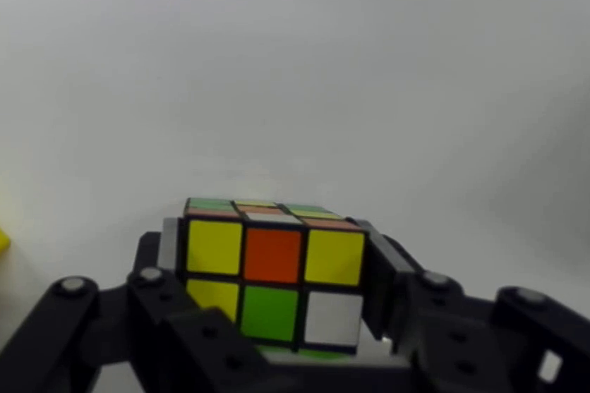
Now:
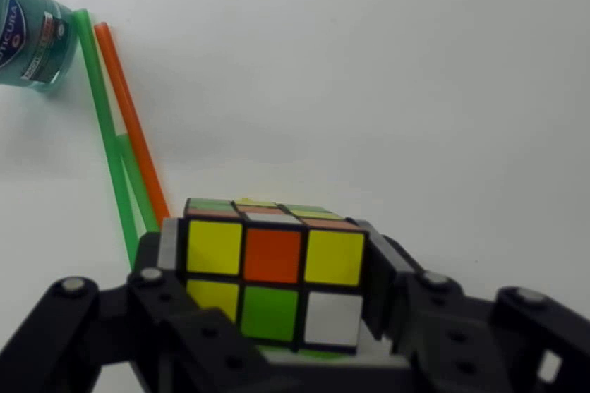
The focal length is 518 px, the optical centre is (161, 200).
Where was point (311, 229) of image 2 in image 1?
on the gripper
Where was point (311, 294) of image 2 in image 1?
moved
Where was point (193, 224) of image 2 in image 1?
on the gripper
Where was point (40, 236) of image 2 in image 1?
out of view
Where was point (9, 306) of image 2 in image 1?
out of view
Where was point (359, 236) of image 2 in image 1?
on the gripper
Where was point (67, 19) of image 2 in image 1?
out of view
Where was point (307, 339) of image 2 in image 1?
moved
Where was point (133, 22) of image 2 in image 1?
out of view
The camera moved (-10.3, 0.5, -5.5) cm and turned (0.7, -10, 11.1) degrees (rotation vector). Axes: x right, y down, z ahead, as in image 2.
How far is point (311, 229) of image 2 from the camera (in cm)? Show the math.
In image 1: it moves with the camera, so can't triangulate
Estimated depth: about 15.2 cm
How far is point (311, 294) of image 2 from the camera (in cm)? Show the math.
In image 1: it moved, so can't triangulate
Estimated depth: about 15.4 cm
